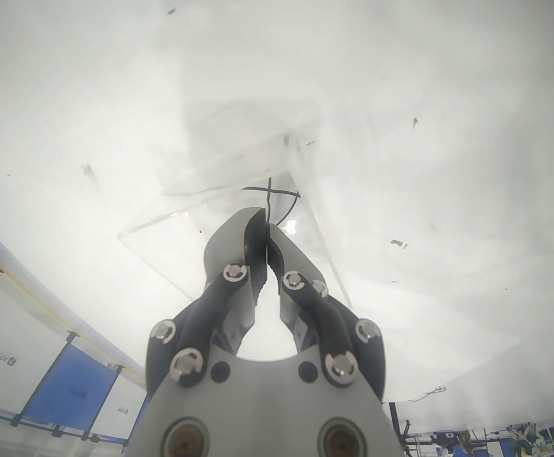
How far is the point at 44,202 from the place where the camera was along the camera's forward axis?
0.154 m

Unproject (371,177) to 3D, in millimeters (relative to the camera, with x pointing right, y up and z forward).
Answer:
(56, 28, 113)

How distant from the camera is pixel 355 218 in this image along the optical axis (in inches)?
5.18

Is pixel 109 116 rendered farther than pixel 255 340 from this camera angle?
No

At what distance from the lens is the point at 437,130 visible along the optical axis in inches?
3.68

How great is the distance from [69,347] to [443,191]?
419.8cm

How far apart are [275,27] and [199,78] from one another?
3.9 centimetres

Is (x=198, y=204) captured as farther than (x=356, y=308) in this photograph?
No

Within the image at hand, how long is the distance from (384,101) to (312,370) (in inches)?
4.38

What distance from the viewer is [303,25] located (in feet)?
0.253

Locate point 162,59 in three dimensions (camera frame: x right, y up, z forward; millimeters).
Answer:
(-48, 77, 89)

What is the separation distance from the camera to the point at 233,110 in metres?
0.100

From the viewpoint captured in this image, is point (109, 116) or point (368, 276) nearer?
point (109, 116)

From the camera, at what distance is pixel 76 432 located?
2420 mm

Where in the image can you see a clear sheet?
(207,216)

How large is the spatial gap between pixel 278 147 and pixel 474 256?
6.20 inches

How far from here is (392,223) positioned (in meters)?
0.130

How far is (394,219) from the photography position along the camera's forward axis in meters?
0.128
